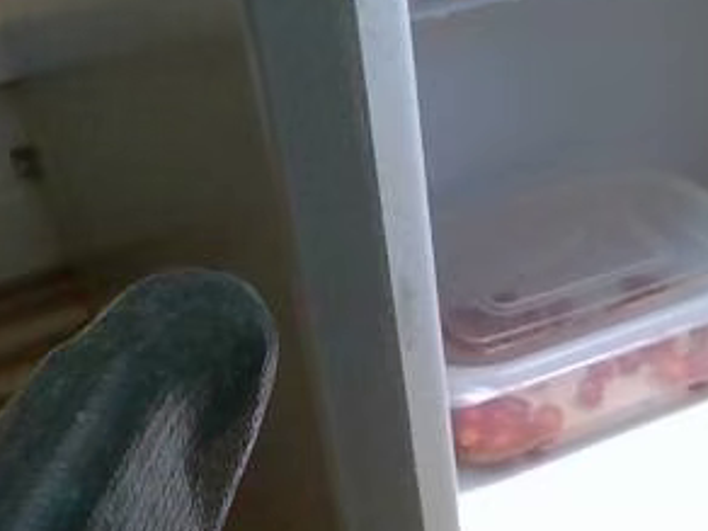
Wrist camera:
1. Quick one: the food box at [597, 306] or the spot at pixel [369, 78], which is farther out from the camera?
the food box at [597, 306]
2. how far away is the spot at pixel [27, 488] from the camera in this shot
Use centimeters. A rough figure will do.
7 centimeters
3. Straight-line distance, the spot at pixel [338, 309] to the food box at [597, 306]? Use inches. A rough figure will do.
8 inches
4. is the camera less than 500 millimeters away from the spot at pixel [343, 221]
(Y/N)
Y
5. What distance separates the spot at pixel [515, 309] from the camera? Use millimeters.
396 millimeters
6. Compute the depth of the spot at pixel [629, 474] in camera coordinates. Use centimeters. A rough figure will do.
39 centimeters
